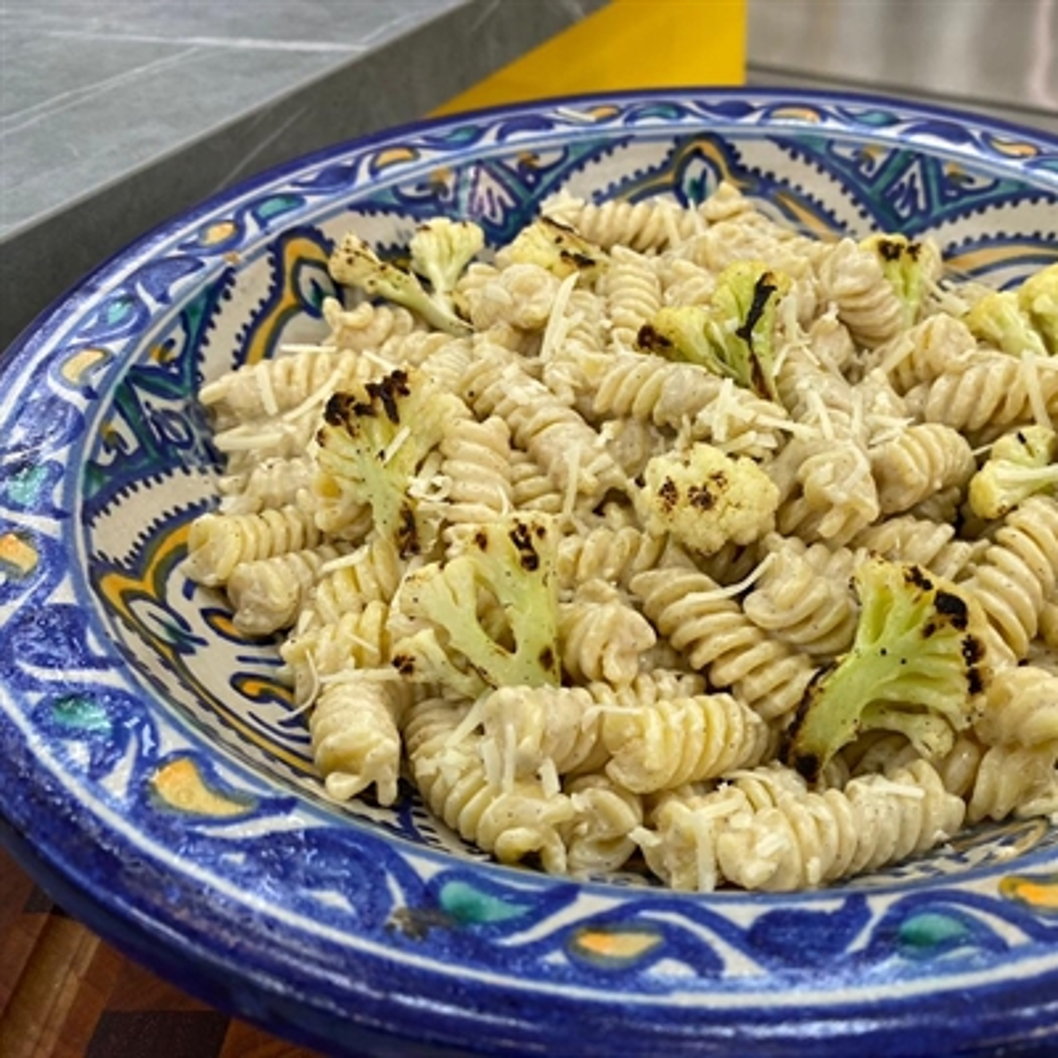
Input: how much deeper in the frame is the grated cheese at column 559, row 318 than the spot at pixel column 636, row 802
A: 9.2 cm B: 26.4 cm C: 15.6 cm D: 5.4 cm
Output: A
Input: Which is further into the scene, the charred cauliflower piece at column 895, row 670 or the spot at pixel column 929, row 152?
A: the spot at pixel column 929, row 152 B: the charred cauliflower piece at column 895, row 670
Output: A
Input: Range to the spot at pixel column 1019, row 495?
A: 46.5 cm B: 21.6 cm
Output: A
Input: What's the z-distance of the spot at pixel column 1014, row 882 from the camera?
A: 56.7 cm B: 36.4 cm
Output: B
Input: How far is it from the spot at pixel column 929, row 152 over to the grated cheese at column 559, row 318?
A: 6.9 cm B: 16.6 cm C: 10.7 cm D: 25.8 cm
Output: B
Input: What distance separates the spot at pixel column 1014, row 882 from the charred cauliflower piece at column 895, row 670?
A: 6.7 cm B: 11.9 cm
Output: A
